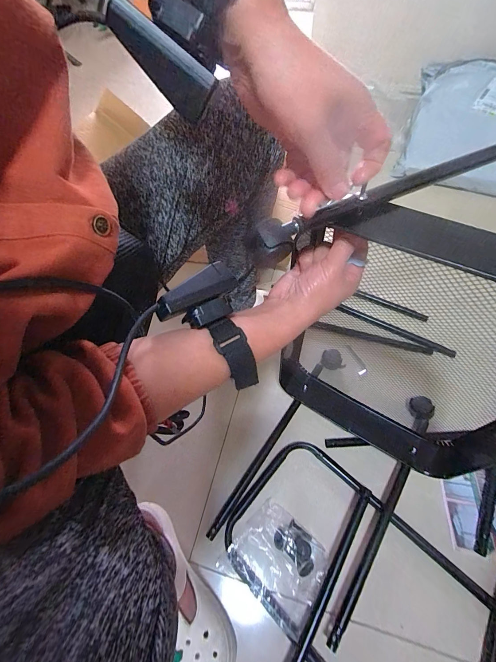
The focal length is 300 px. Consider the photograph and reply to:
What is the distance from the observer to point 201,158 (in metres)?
0.337

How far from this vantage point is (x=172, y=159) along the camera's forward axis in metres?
0.340

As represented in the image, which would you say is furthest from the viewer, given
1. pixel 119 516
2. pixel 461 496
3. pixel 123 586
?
pixel 461 496

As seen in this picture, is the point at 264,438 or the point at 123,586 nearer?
the point at 123,586

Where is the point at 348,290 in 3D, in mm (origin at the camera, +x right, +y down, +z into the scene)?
(96, -39, 284)

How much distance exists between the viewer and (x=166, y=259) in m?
0.399

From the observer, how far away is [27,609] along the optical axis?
0.122 metres

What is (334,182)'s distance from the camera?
0.214 meters

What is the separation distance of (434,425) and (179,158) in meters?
0.619

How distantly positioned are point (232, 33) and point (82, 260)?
0.164 metres

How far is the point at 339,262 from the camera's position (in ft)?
0.874

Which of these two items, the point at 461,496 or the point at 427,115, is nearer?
the point at 461,496

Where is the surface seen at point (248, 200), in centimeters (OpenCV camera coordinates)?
(0.0, -17.2, 38.5)

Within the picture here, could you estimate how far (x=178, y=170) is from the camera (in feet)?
1.125

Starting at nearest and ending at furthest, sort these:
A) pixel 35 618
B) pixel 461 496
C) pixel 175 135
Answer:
pixel 35 618
pixel 175 135
pixel 461 496

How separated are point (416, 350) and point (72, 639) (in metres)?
0.687

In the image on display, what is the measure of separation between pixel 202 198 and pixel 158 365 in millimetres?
233

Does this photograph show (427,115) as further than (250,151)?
Yes

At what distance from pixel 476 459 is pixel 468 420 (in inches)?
4.38

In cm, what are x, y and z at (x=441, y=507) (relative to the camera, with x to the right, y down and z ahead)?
(31.8, 28.9, 49.9)

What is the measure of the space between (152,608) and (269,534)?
364 mm

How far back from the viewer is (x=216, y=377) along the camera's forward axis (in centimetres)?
24.5

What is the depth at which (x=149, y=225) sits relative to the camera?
0.366 m
